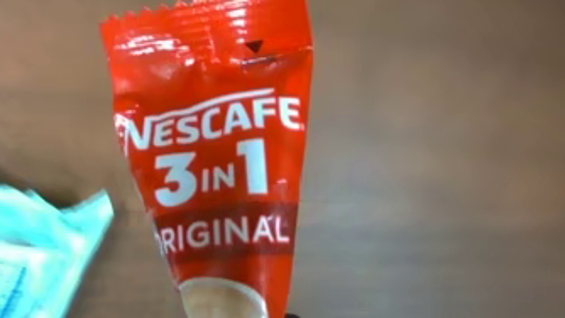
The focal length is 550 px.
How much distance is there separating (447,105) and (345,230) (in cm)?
10.5

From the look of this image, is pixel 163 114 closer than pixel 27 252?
Yes

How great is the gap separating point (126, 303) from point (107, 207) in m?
0.05

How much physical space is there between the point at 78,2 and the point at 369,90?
165 mm

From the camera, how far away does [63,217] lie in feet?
0.71

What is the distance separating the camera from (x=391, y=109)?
0.33m

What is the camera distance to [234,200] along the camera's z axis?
8.1cm

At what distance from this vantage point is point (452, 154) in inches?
13.86

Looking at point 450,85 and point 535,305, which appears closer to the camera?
point 450,85

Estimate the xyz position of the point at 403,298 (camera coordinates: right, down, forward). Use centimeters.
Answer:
(7.2, 8.4, 33.8)

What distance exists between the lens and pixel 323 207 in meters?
0.31

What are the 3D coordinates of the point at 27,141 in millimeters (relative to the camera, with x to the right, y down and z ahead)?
(-113, -8, 236)

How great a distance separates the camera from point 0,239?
198 millimetres

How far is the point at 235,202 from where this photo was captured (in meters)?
0.08

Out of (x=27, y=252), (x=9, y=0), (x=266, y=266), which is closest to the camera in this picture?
(x=266, y=266)

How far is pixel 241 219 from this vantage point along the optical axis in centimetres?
8.0

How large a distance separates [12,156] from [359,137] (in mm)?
183

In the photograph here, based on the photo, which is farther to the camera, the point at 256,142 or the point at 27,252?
the point at 27,252

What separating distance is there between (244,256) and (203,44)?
0.111ft

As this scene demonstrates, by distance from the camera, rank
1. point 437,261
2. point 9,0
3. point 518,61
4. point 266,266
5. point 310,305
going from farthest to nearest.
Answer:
1. point 518,61
2. point 437,261
3. point 310,305
4. point 9,0
5. point 266,266

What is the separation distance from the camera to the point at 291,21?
0.09m

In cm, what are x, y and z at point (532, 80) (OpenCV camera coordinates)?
(17.0, -5.4, 38.5)

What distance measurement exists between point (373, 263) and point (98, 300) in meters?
0.16
